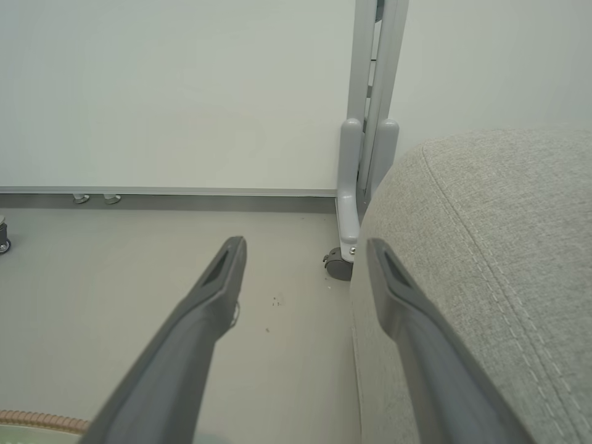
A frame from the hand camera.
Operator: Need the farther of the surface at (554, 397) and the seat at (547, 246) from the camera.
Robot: I'd go with the seat at (547, 246).
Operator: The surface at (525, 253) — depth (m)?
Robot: Close to 0.154 metres.
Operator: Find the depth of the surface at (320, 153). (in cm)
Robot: Maybe 61.0 centimetres.
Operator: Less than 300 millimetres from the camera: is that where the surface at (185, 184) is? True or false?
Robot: false
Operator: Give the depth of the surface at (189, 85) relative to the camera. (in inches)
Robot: The surface at (189, 85) sits about 21.2 inches away.
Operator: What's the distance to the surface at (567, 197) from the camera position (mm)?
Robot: 169 millimetres.
